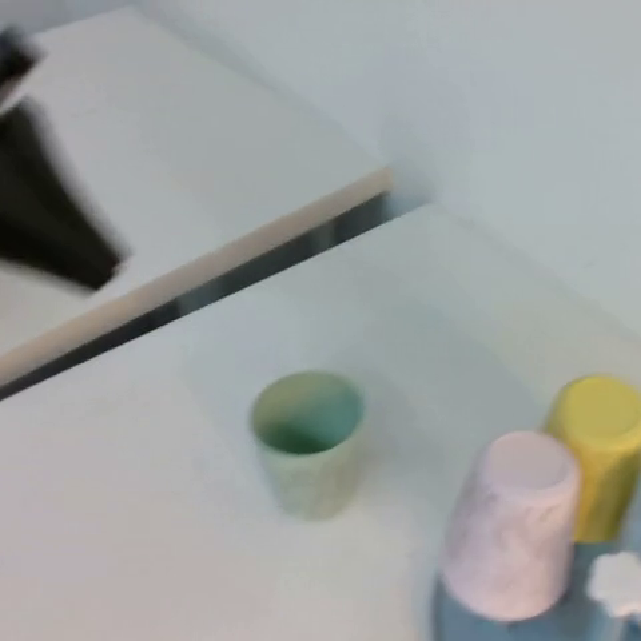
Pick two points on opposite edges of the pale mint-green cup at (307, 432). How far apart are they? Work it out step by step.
Real size ≈ 10.8 cm
Edges: (307, 371), (307, 518)
Apparent size = 518 − 371 = 147 px
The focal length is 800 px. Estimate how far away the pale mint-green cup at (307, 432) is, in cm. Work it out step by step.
Depth = focal length × real size / apparent size = 800 × 10.8 / 147 = 58.8 cm
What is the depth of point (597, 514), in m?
0.491
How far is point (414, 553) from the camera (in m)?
0.582
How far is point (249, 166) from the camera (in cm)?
94.3
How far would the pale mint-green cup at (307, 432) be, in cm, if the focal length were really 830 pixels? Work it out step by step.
Depth = focal length × real size / apparent size = 830 × 10.8 / 147 = 61.0 cm
